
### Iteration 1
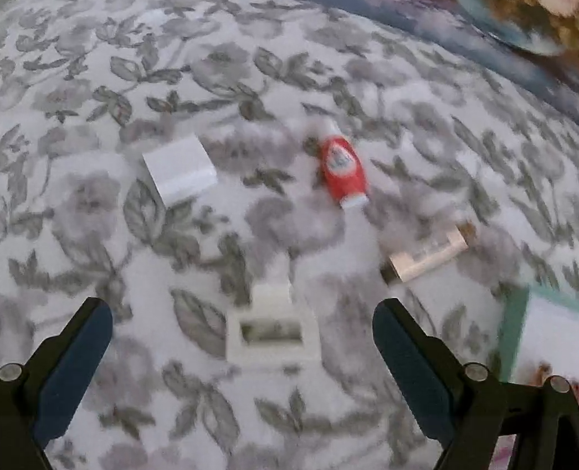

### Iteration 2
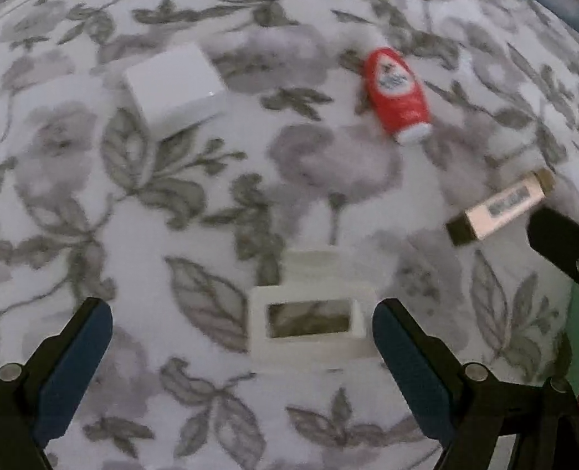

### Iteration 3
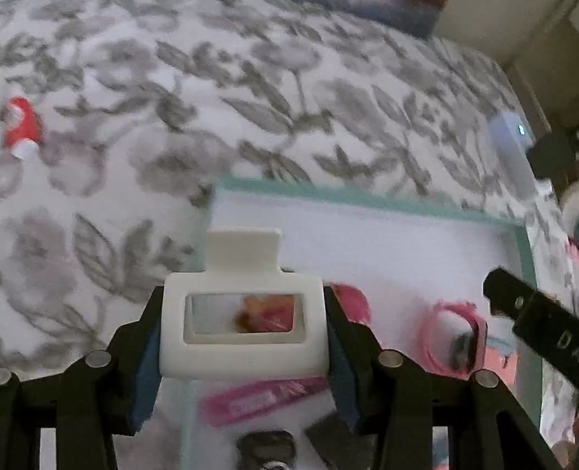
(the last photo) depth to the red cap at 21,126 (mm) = 184

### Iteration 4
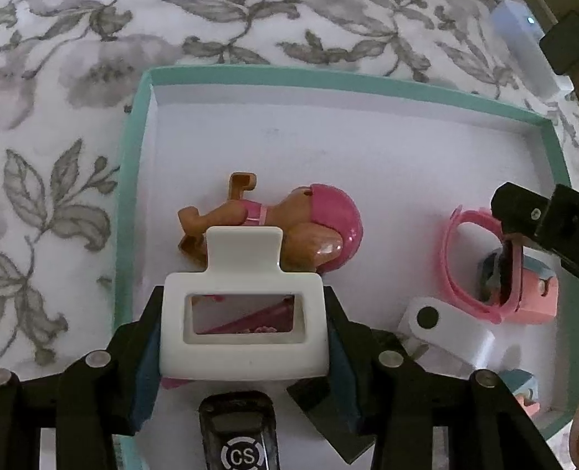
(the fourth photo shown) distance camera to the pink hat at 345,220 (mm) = 137
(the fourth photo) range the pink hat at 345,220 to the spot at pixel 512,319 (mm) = 137
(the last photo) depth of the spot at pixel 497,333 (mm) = 186
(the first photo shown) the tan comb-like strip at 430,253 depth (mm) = 221
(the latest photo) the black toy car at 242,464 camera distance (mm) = 117
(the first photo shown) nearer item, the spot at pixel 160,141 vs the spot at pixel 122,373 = spot at pixel 122,373
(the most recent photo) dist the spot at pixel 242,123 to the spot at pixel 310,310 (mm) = 114
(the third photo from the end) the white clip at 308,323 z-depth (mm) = 152
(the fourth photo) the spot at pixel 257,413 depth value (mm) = 128
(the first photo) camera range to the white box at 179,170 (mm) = 220
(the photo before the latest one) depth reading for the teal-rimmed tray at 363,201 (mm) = 241
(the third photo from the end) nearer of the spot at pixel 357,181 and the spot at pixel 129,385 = spot at pixel 129,385
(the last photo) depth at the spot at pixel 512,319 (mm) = 175
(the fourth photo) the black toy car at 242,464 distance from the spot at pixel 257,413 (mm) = 24
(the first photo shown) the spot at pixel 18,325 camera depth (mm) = 184
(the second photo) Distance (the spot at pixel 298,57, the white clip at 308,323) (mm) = 148
